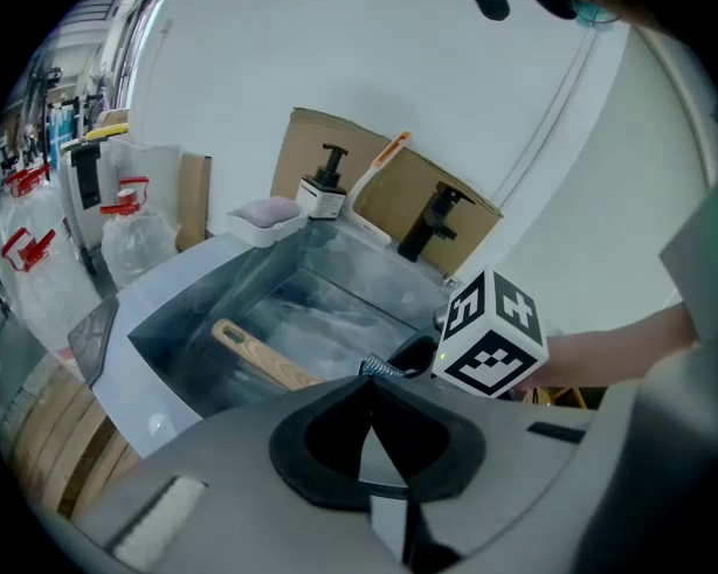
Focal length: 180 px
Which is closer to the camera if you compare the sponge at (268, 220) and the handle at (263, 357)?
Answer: the handle
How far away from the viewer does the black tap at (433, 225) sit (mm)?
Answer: ~241 mm
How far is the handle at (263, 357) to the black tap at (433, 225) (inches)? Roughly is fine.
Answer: ~11 in
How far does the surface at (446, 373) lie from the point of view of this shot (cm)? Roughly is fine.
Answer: ~12 cm
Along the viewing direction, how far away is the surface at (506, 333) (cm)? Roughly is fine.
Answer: ~9 cm
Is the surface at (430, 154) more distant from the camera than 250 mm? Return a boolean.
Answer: true
